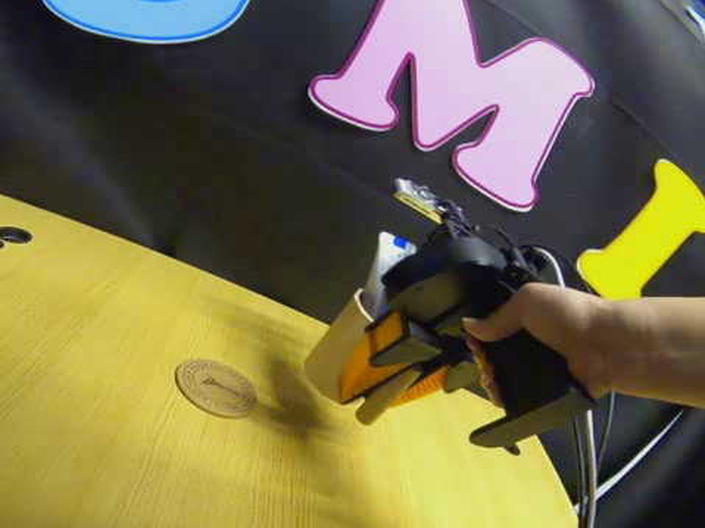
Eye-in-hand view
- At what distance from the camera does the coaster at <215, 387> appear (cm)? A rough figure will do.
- Judging by eye, the coaster at <215, 387> is 43 centimetres from the camera.
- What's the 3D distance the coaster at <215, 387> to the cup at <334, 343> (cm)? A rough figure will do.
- The vector from the coaster at <215, 387> to the cup at <334, 343> has a length of 13 centimetres.
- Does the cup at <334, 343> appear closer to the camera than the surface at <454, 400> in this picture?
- Yes
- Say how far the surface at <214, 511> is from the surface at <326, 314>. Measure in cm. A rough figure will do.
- Measured point to point, the surface at <214, 511> and the surface at <326, 314> are 49 centimetres apart.
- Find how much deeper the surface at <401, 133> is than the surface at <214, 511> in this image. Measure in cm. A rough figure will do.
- Behind the surface at <214, 511>, at a greater camera distance, sits the surface at <401, 133>, by 34 centimetres.
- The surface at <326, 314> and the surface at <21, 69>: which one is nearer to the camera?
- For the surface at <326, 314> versus the surface at <21, 69>, closer to the camera is the surface at <21, 69>.
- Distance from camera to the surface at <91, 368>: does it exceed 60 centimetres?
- No
